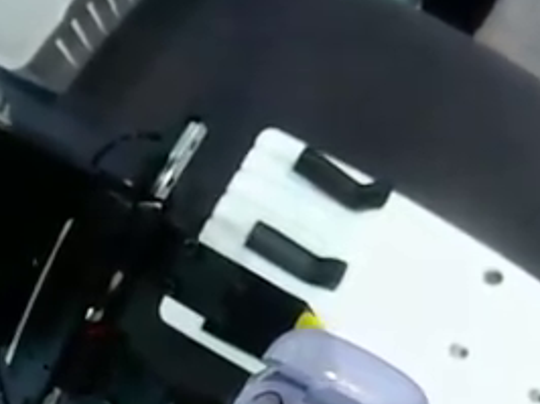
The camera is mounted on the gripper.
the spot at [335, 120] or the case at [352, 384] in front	The case at [352, 384]
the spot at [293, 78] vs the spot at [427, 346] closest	The spot at [427, 346]
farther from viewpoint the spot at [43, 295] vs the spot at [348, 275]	The spot at [348, 275]
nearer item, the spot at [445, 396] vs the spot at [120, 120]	The spot at [445, 396]
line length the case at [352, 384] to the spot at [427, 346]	20 centimeters
